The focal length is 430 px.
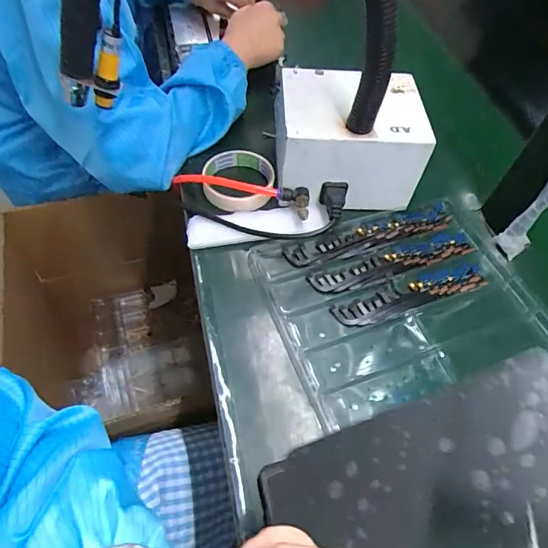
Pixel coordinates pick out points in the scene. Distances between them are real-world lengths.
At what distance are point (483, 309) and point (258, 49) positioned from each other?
0.52 m

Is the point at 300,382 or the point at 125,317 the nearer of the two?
the point at 300,382

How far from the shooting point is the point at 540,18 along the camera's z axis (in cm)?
120.2

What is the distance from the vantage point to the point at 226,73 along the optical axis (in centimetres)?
56.0

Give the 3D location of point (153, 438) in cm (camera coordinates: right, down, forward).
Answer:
(-15.6, 21.2, 55.6)

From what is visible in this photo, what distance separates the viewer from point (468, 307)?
44.5 centimetres

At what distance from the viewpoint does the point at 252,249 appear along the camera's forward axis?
1.562 feet

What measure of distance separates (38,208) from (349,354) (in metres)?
0.59

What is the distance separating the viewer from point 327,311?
0.44 meters

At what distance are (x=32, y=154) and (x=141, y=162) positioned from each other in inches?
9.71

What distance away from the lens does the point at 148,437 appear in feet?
1.83

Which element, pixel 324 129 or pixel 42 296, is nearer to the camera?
pixel 324 129

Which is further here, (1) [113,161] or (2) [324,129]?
(1) [113,161]

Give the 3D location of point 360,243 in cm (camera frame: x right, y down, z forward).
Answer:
(9.8, -3.4, 48.6)

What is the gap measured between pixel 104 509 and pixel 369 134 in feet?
1.29

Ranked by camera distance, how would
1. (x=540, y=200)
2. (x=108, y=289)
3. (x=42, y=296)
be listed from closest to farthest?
1. (x=540, y=200)
2. (x=42, y=296)
3. (x=108, y=289)

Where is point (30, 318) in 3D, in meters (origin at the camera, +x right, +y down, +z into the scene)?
(-0.485, 0.088, 0.861)

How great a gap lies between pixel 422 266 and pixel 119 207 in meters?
0.56

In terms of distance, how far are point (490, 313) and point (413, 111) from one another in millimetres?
229

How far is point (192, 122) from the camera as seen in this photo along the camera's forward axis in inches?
21.49

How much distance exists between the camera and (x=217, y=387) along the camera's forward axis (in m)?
0.39

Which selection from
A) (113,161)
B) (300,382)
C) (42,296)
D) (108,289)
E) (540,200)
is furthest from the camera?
(108,289)

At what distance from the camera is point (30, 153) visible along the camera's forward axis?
65.1 cm
